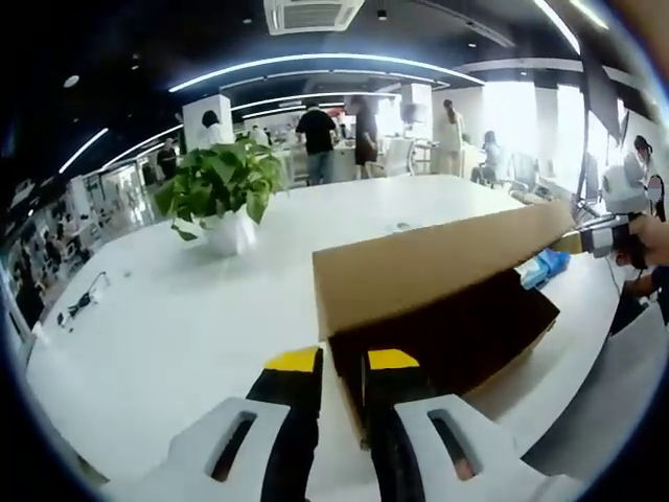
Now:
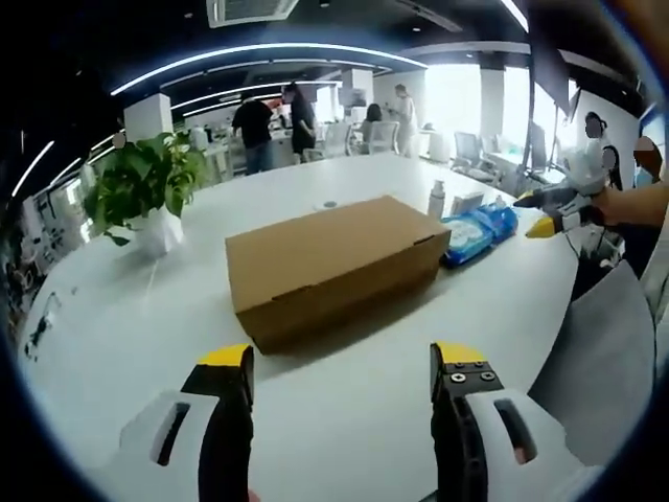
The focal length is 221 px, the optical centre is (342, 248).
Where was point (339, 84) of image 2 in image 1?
[398, 97]
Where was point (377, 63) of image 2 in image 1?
[436, 78]
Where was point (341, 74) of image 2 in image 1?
[400, 87]
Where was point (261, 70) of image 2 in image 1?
[322, 79]
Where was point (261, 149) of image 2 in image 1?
[323, 157]
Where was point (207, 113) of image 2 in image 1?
[266, 117]
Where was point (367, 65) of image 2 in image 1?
[426, 79]
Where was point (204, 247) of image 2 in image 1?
[278, 253]
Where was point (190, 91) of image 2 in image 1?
[250, 94]
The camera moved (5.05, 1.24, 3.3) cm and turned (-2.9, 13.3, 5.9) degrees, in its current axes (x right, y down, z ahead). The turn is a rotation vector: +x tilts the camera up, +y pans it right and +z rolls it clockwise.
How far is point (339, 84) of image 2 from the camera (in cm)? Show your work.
Match in image 1: (398, 97)
Lens distortion: too large to triangulate
Depth by eye ≈ 501.2 cm
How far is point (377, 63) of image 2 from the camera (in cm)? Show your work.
Match in image 1: (436, 78)
Lens distortion: too large to triangulate
Depth by eye ≈ 416.6 cm
